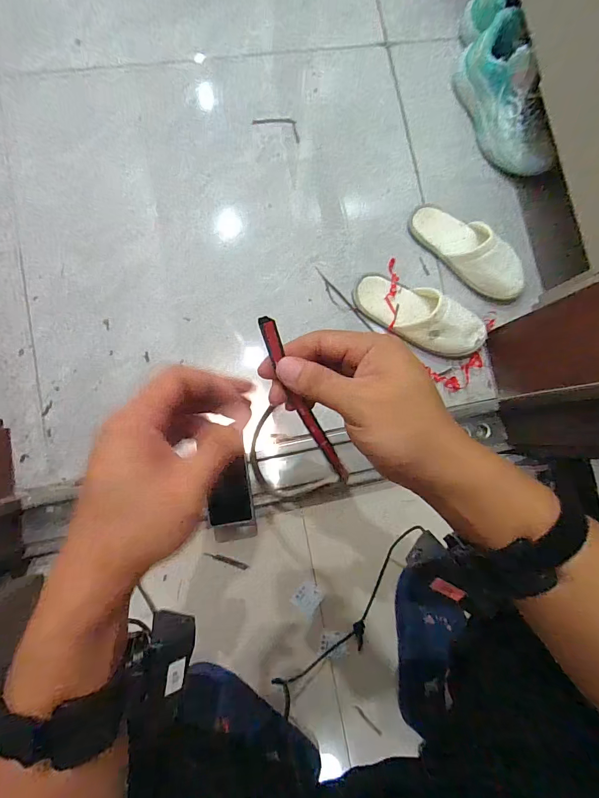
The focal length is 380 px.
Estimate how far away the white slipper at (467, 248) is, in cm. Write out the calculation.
Edge pixels: (420, 207), (520, 295)
Real size parallel to the image plane ≈ 26.7 cm
Size in the image = √((520 − 420)² + (295 − 207)²) = 133 px
Distance from the camera = focal length × real size / size in the image = 380 × 26.7 / 133 = 76.3 cm
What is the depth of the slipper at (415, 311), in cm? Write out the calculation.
Edge pixels: (359, 279), (480, 349)
Real size parallel to the image plane ≈ 27.2 cm
Size in the image = √((480 − 359)² + (349 − 279)²) = 140 px
Distance from the camera = focal length × real size / size in the image = 380 × 27.2 / 140 = 73.8 cm
